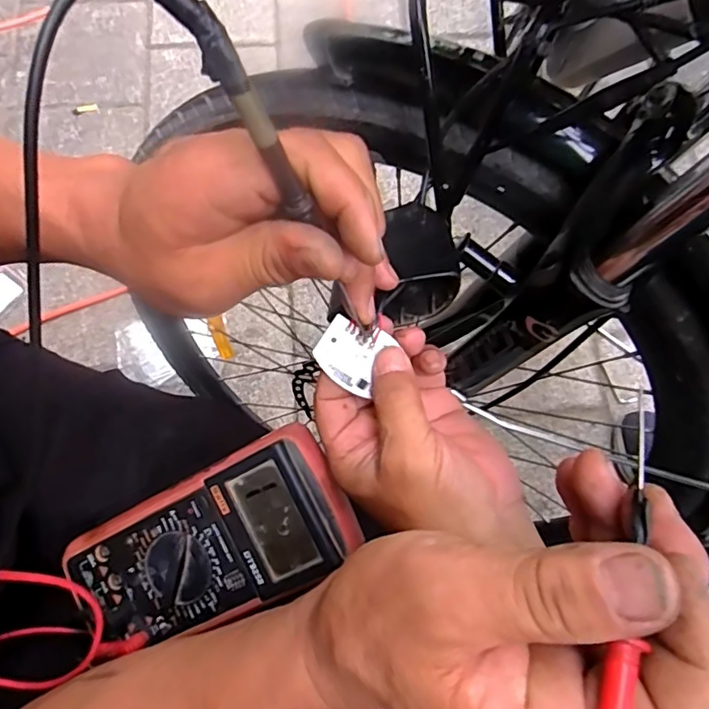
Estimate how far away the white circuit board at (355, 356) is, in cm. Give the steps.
Opposite edges: (312, 349), (372, 381)
Physical size ≈ 3.5 cm
Size in pixels = √((372 - 312)² + (381 - 349)²) = 68 px
Focal length ≈ 540 px
Depth = focal length × physical size / size in pixels = 540 × 3.5 / 68 = 27.8 cm
